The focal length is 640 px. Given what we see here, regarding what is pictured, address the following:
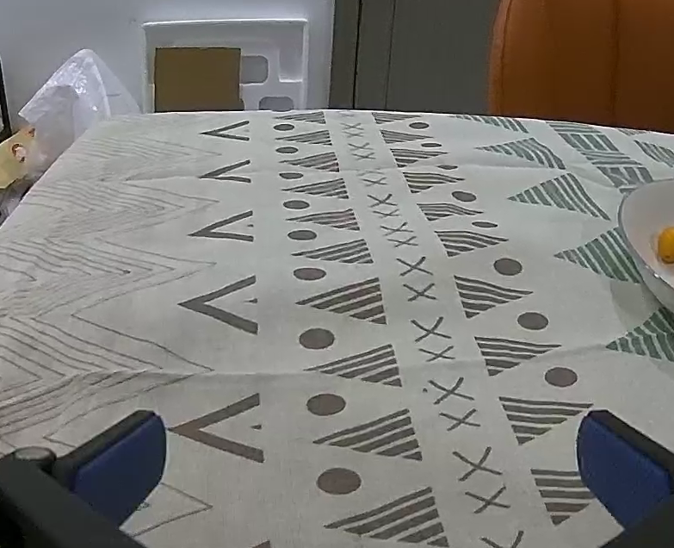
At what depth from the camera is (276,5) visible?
1.68m

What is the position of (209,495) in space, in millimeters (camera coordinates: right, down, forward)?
(-55, 95, 259)

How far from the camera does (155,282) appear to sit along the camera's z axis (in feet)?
1.23

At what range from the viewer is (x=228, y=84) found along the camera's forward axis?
1.73 meters

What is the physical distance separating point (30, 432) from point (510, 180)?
0.40m

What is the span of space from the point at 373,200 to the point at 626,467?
0.37 m

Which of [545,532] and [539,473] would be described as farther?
[539,473]

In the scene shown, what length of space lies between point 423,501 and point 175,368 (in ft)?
0.47

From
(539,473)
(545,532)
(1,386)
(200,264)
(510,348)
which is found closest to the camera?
(545,532)

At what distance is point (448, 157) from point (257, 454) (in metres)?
0.33

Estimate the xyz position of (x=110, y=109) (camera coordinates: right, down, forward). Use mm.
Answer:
(-600, -427, 1577)

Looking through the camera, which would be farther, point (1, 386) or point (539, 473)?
point (1, 386)

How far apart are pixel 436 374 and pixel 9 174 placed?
1.62 meters

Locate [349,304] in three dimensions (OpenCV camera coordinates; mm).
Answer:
(7, 17, 366)

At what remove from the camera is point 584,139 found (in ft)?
1.96

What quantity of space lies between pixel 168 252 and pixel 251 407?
14.4cm

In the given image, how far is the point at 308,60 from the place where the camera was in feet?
5.76

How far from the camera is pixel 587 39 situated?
2.711ft

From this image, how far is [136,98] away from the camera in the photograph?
69.52 inches

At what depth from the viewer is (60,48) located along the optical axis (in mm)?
1687

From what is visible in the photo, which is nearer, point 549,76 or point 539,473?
point 539,473

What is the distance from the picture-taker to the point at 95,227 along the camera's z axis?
1.410ft

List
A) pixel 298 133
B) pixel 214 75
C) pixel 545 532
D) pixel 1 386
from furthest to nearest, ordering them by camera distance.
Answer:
1. pixel 214 75
2. pixel 298 133
3. pixel 1 386
4. pixel 545 532
